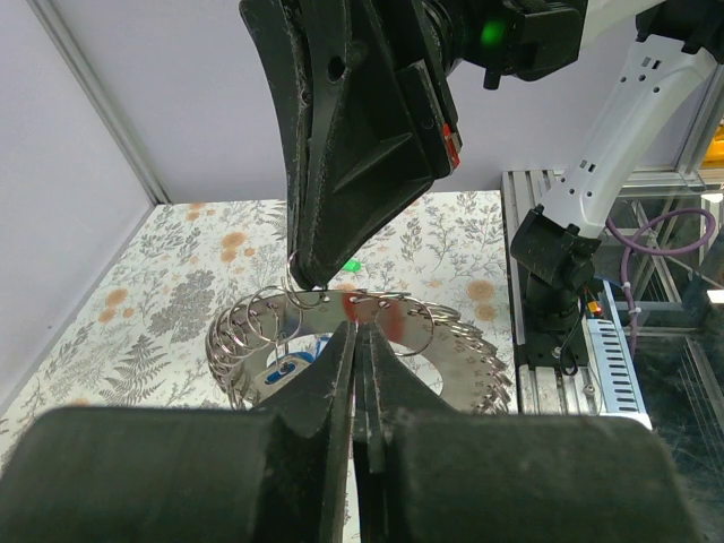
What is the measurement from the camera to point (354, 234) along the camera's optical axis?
17.5 cm

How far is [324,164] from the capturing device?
160 millimetres

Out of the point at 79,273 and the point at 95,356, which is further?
the point at 79,273

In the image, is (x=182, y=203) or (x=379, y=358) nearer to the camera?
(x=379, y=358)

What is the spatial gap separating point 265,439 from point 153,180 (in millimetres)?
1032

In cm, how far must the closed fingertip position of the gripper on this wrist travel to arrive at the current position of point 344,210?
4.9

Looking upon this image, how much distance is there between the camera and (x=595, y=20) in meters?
0.286

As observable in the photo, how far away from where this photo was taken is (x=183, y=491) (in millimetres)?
30

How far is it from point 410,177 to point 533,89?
623 millimetres

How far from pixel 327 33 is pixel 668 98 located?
394mm

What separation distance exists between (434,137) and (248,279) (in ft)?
1.921

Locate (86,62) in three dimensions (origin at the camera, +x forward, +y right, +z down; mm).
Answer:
(772, -495, -382)

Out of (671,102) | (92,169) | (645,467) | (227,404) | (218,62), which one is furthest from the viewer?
(92,169)

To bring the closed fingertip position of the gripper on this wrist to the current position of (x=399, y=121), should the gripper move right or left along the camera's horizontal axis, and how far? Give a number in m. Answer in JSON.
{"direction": "right", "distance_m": 0.019}

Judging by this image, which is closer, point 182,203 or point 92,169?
point 92,169

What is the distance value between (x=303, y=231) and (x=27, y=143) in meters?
0.768

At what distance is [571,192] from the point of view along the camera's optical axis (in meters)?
0.477

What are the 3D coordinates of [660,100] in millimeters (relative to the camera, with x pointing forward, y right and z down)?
(408, 278, -166)

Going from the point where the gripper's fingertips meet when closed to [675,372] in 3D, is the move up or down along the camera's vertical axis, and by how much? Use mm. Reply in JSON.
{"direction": "down", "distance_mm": 91}

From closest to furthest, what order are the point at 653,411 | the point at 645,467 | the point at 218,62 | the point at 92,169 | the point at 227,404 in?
the point at 645,467
the point at 653,411
the point at 227,404
the point at 218,62
the point at 92,169

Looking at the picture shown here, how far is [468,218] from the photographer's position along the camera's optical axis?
0.745 meters

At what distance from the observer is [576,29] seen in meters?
0.261

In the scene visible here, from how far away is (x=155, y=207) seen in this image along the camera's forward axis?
0.932m

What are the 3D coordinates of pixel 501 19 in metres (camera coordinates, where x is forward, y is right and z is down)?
(0.251, 0.079, -0.149)

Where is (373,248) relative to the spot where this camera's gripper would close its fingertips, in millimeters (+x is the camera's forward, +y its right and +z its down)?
(581, 19, -66)

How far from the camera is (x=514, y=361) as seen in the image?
550 mm

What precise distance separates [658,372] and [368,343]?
0.520 m
